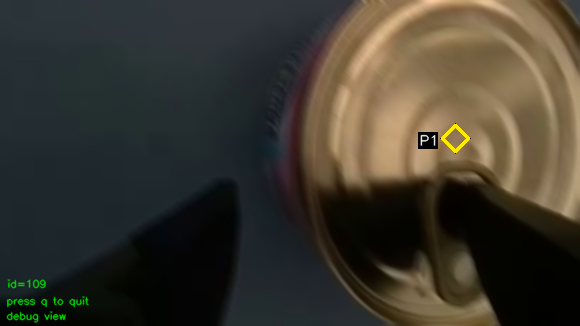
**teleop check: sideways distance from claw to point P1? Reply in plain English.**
In the left-right direction, point P1 is displaced from the claw by 0.023 meters right.

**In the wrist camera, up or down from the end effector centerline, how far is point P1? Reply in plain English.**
Aligning the fingers with point P1, as seen in the wrist camera, takes a vertical move of 0.016 meters up.

